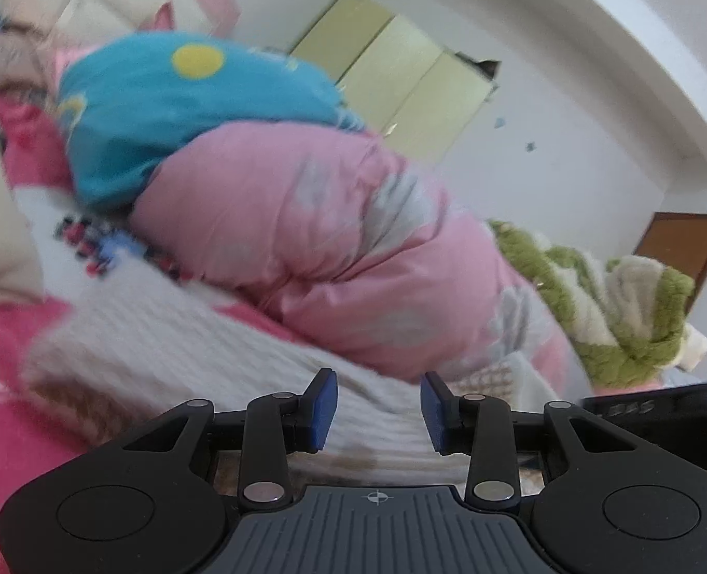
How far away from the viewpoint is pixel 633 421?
0.125m

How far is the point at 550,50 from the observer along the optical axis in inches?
81.13

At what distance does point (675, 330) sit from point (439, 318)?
30.8 centimetres

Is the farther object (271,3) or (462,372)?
(271,3)

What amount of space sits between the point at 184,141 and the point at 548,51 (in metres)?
2.739

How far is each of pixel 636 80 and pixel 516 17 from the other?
3.035 ft

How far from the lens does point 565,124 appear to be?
2185 mm

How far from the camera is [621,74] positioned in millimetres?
1872

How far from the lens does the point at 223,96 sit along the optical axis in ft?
1.089

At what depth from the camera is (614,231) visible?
2309mm

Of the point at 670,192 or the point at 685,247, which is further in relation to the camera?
the point at 670,192

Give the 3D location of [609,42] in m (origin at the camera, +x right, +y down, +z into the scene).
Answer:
(1.526, -1.506, 1.627)

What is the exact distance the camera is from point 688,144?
1.901 m

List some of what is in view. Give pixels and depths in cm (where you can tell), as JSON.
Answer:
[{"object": "pink quilt", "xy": [326, 237], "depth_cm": 34.9}, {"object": "checked sweater", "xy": [180, 341]}]

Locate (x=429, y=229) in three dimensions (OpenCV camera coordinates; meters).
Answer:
(0.075, -0.056, 0.376)

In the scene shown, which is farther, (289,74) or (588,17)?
(588,17)

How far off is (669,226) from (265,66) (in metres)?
2.840

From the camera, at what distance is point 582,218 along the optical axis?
7.568 ft
